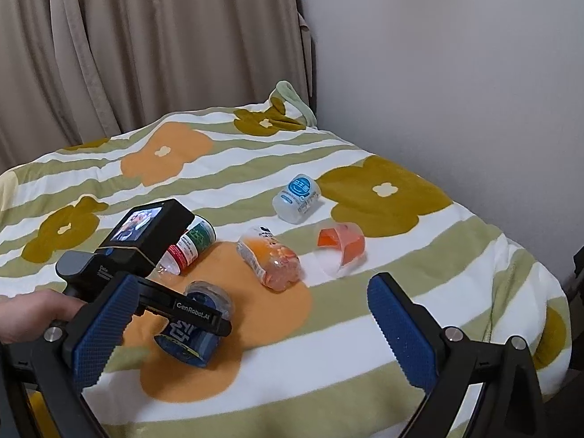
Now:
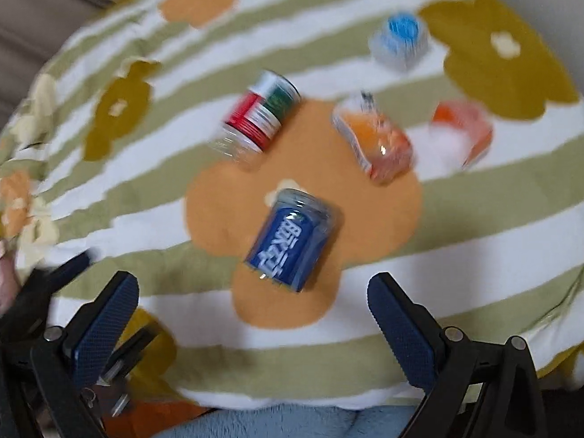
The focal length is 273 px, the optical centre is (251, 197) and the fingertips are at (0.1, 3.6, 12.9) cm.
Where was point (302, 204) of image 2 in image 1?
[209, 295]
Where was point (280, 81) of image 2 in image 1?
[202, 220]
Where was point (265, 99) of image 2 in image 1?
[188, 230]
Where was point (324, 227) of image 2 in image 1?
[227, 312]
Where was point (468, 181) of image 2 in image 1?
[351, 280]
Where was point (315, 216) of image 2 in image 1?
[220, 302]
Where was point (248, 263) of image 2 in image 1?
[159, 339]
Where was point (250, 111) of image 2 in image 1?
[177, 239]
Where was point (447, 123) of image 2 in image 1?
[329, 245]
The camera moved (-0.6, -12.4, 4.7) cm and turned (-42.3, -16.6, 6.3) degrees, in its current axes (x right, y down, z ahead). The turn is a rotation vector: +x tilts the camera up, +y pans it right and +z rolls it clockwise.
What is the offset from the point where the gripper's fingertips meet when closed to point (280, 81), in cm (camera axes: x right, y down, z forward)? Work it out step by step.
Same point in image 1: (202, 220)
Lens distortion: too large to triangulate
Depth ~ 30.6 cm
Right of the camera ~ 3.5 cm
Down from the camera ~ -14.0 cm
Offset = (right, down, depth) - fingertips = (3.5, -14.0, 30.6) - (0.1, 3.6, 12.9) = (3.4, -17.6, 17.7) cm
Would the fingertips close on that exact spot? no
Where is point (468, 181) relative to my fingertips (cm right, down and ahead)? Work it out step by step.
Same point in image 1: (351, 280)
Lens distortion: too large to triangulate
Depth ~ 21.2 cm
Right of the camera ~ 22.2 cm
Down from the camera ~ -1.7 cm
Offset = (right, down, depth) - fingertips = (22.2, -1.7, 21.2) - (0.1, 3.6, 12.9) = (22.1, -5.3, 8.3) cm
Would the fingertips close on that exact spot? no
